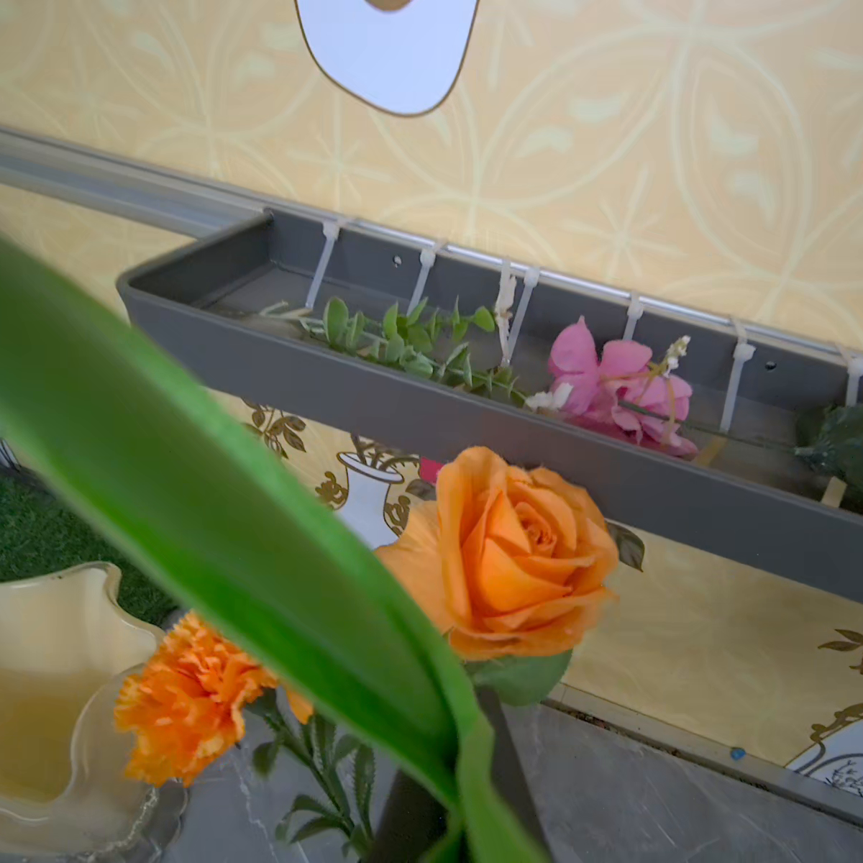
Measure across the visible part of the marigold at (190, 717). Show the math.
True size ≈ 3.6 cm
Edge pixels: (136, 674), (228, 747)
Size in pixels = √((228 − 136)² + (747 − 674)²) = 117 px
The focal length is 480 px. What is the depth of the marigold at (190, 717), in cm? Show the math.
Distance = focal length × true size / size in pixels = 480 × 3.6 / 117 = 14.8 cm
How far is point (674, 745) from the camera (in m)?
0.51
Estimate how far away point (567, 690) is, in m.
0.53
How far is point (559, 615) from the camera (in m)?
0.15
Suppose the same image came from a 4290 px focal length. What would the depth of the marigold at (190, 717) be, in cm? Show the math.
Distance = focal length × true size / size in pixels = 4290 × 3.6 / 117 = 132.0 cm
